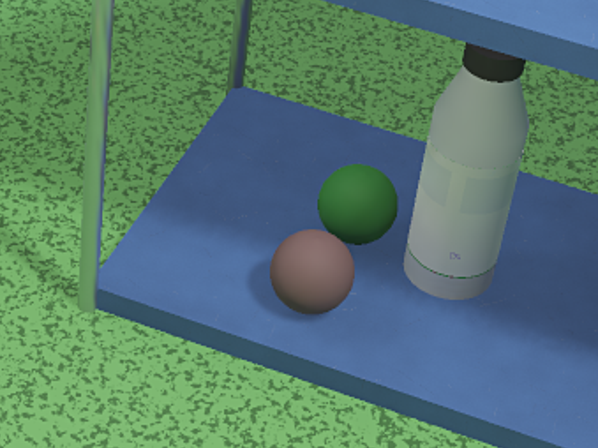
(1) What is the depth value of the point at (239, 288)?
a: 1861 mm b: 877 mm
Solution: b
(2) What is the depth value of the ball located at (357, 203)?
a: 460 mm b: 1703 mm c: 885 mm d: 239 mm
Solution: c
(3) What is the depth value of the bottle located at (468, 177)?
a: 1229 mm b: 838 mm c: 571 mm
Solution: b
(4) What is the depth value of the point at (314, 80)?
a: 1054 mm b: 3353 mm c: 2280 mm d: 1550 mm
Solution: a
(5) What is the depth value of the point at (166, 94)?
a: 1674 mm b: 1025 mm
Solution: b
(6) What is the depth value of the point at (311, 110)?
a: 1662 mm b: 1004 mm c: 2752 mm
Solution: b
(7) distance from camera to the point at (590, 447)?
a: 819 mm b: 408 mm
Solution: a
